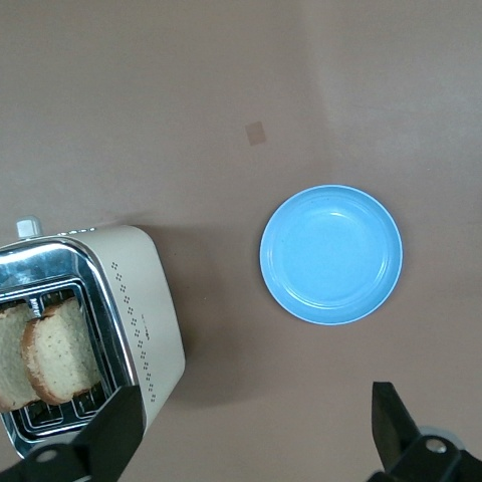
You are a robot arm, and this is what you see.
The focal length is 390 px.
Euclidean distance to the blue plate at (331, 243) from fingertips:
41 cm
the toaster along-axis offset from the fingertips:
25 cm
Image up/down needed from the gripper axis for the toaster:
up
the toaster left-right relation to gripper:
left
